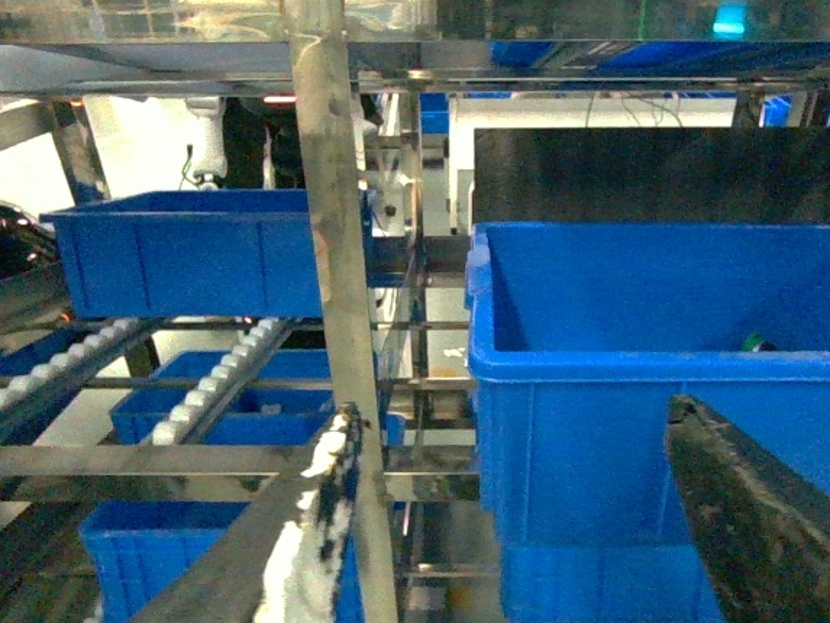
**Question:** How far away from the fingertips is the large bin @ column 822, row 394?
**Answer:** approximately 14.1 inches

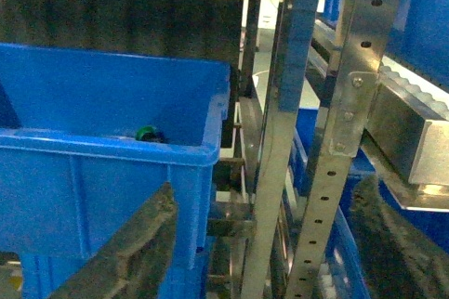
**Question:** How far away from the fingertips is the large bin @ column 38, row 169?
**Answer:** approximately 13.5 inches

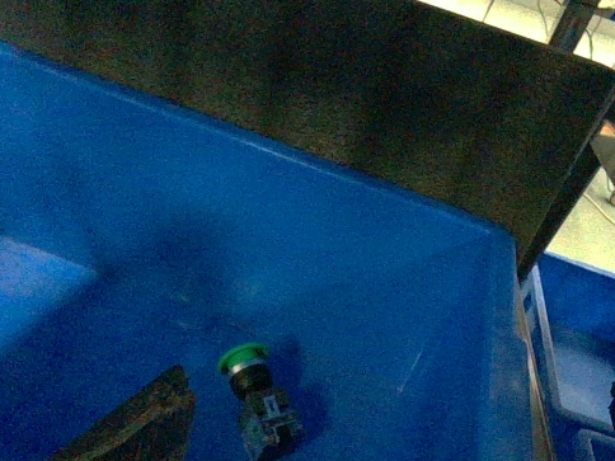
**Question:** How far away from the fingertips is the green cap @ column 250, row 351?
**Answer:** approximately 11.0 inches

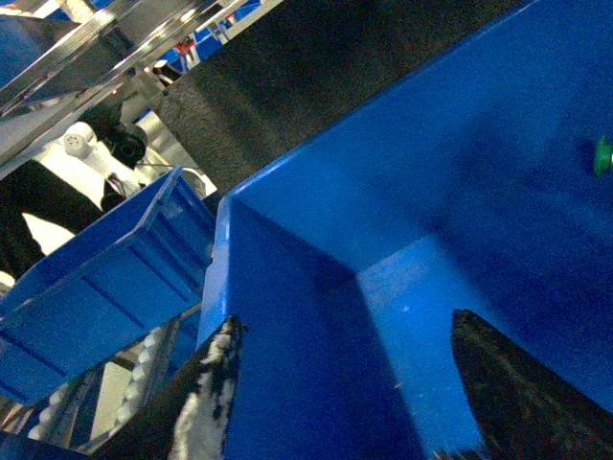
**Question:** How far away from the fingertips is the large bin @ column 452, row 195?
**Answer:** approximately 13.7 inches

